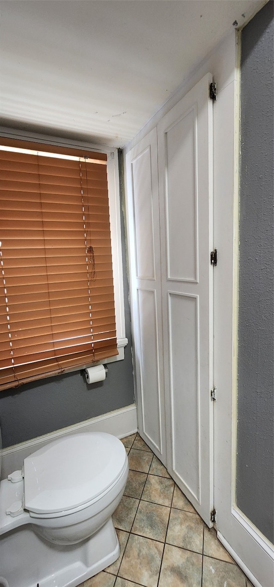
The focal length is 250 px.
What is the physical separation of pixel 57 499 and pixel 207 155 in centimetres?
142

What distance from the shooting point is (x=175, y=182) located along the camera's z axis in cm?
117

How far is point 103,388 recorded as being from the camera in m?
1.80

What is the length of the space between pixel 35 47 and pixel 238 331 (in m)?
1.24

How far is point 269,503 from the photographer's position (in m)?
0.90

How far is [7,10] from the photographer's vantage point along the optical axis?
2.43ft

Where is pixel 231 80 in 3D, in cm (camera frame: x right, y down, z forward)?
(32, -72, 86)

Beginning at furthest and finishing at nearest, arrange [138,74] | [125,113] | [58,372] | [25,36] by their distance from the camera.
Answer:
[58,372], [125,113], [138,74], [25,36]

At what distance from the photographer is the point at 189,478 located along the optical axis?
1.32 m

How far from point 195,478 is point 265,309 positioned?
98cm

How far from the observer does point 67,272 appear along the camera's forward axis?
1.57m

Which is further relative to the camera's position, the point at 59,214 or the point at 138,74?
the point at 59,214

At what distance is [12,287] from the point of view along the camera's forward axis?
1.42m

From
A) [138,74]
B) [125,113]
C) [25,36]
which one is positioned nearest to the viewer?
[25,36]

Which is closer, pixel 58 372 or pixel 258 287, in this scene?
pixel 258 287

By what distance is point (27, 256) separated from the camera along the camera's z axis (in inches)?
56.9

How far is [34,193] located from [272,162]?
3.95 feet

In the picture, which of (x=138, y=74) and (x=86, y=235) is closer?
(x=138, y=74)

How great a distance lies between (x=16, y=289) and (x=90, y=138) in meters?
1.01

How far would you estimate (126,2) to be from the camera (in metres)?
0.73

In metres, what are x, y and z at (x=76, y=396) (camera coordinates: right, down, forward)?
(-0.40, 0.69, 1.70)

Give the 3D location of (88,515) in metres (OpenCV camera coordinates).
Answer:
(-0.18, 0.83, 0.95)

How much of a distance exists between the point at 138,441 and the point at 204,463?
800mm
